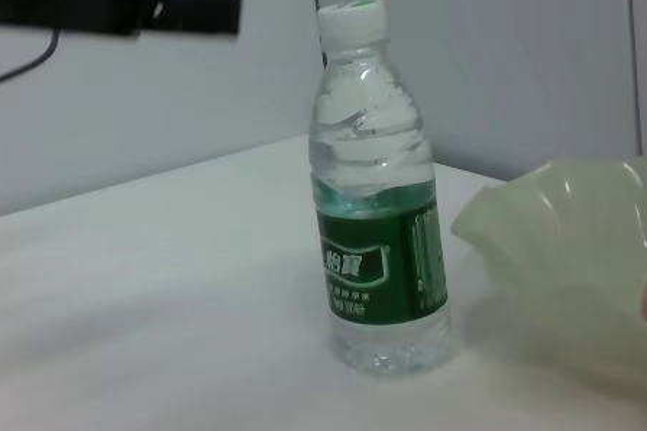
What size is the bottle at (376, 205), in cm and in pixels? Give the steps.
Physical size ≈ 17.9 cm
Edges: (353, 3), (395, 373)
Size in pixels = √((395 − 353)² + (373 − 3)²) = 372 px
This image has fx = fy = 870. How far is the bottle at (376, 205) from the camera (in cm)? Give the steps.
Distance = focal length × physical size ÷ size in pixels = 870 × 17.9 ÷ 372 = 41.9 cm
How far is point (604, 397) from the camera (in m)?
0.39
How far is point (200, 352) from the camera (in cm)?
48.3
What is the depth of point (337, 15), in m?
0.40
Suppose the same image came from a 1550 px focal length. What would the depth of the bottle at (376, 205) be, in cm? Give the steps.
Distance = focal length × physical size ÷ size in pixels = 1550 × 17.9 ÷ 372 = 74.6 cm
